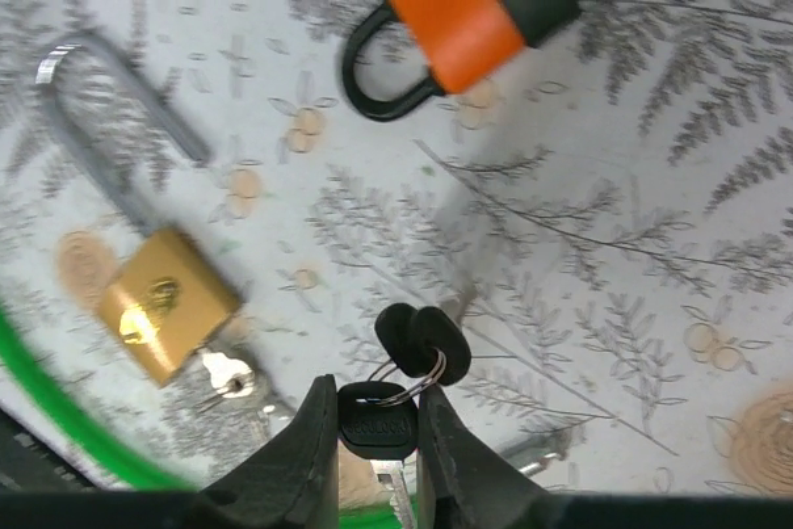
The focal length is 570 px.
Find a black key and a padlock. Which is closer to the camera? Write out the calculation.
Black key: at (432, 328), depth ≈ 15.0 cm
Padlock: at (170, 301), depth ≈ 23.0 cm
Compare the depths: 15.0 < 23.0
Closer: black key
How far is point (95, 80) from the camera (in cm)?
22.7
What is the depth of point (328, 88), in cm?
19.6
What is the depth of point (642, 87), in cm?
16.4
